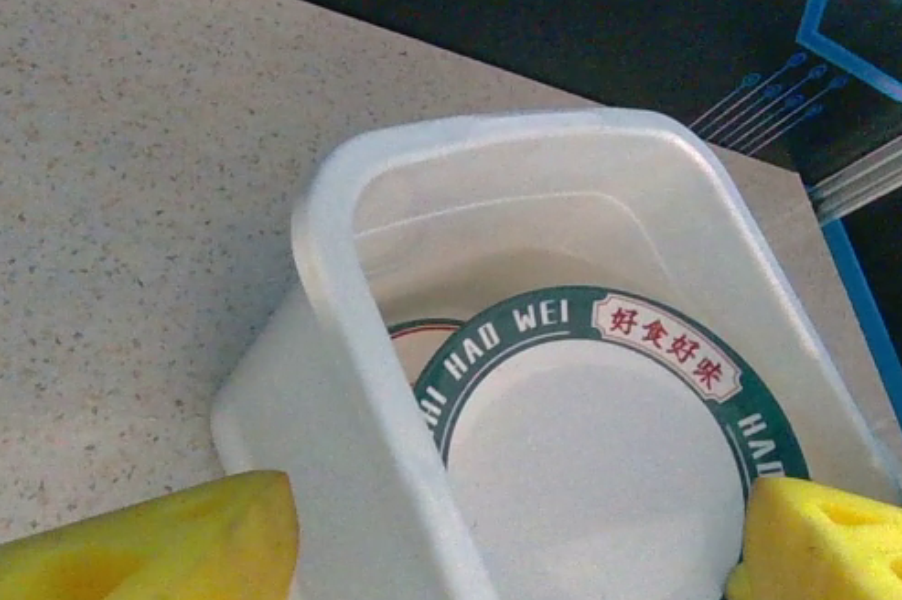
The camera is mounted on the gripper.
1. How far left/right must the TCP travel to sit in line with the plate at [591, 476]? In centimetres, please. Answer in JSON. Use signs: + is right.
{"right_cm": 3.1}
